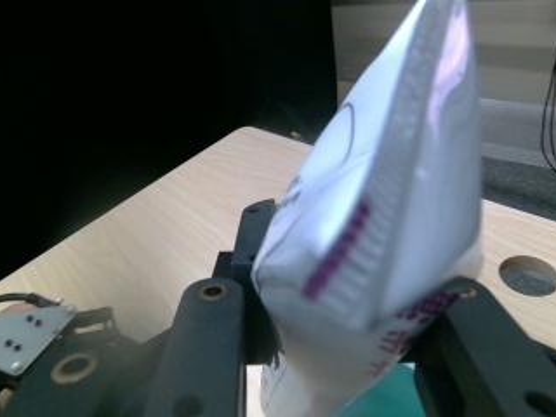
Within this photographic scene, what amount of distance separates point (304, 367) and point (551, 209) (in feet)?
4.845

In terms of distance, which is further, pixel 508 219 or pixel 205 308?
pixel 508 219

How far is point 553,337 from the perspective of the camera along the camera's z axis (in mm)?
313

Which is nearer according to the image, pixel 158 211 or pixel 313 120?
pixel 158 211

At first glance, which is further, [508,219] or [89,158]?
[89,158]

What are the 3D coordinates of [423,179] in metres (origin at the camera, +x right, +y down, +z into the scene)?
(0.022, -0.004, 0.058)

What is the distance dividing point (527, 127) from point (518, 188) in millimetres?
271

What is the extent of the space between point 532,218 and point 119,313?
489 mm

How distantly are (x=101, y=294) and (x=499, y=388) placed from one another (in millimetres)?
516

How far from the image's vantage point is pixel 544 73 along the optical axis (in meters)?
1.219

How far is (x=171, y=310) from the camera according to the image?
0.439 m

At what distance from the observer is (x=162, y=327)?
0.423 meters

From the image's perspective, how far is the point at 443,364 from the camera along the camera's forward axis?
0.068 metres

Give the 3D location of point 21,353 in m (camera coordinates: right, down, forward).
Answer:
(-0.188, 0.107, 0.276)

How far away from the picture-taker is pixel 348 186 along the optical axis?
0.196ft

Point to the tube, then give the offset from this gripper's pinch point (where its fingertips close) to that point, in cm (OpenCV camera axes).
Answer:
(381,216), offset (0.7, -0.5, -5.4)

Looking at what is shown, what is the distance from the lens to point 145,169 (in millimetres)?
1085

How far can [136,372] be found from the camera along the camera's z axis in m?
0.063
